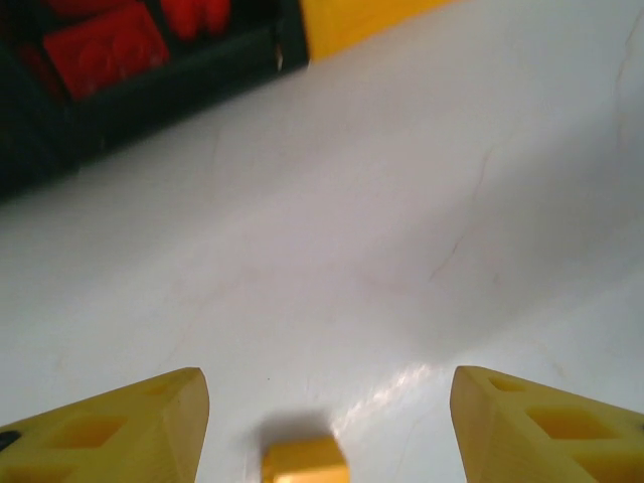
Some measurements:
Operator: Taking depth into account, what's the distance between the yellow brick at pixel (305,461) and point (39,194), in mm? Tell me briefly.
Robot: Somewhere around 192 mm.
Operator: At what distance from the camera does point (31,36) appear, in mm? Answer in a sentence.
Robot: It's about 179 mm away.
Operator: How far is point (31,36) away from point (165,111), in mm? Tell me briefly.
Robot: 70 mm or so.
Operator: Depth check: which is nearer the camera, point (438,220) or point (39,194)? Tell me briefly.
Robot: Looks like point (39,194).
Operator: Give me the depth of the yellow brick at pixel (305,461). Use mm. Tell me briefly.
Robot: 200 mm or so.
